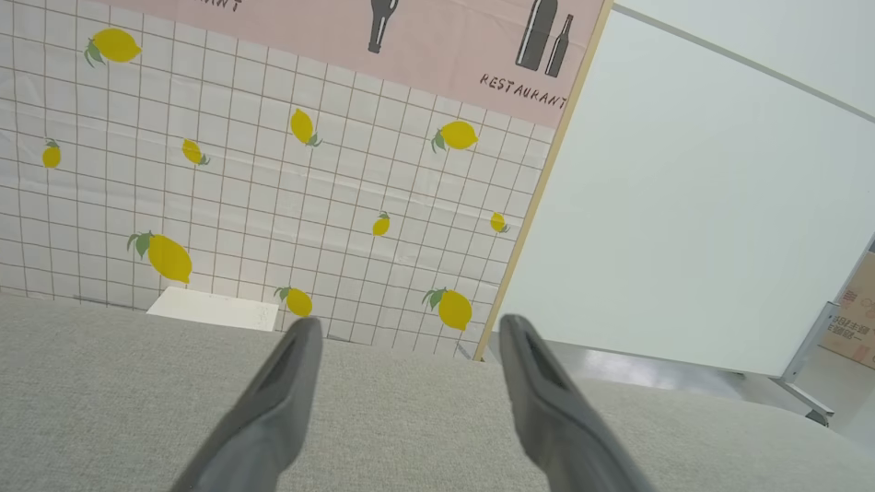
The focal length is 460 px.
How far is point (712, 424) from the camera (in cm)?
47.0
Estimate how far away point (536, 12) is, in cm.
73.8
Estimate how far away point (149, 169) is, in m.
0.773
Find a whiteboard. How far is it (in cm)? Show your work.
Location: (722, 187)
Endpoints: (652, 355), (768, 75)
Apparent size = √((768 − 652)² + (355 − 75)²) = 303 px
Real size ≈ 73.7 cm
Depth = focal length × real size / apparent size = 460 × 73.7 / 303 = 111.9 cm
